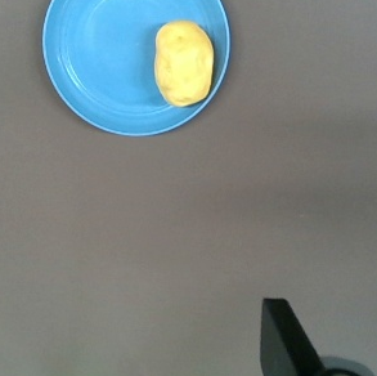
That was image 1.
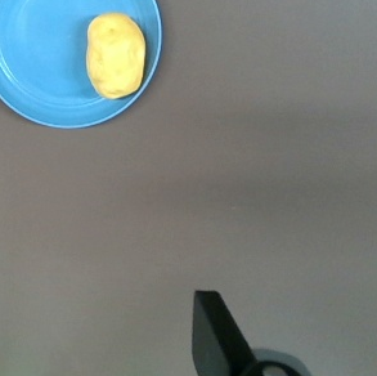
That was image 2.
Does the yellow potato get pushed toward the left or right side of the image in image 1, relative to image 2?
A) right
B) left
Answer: A) right
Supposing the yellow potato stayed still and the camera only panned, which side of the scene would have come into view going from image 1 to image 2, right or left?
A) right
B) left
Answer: A) right
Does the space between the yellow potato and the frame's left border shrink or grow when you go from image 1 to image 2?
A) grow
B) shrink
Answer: B) shrink
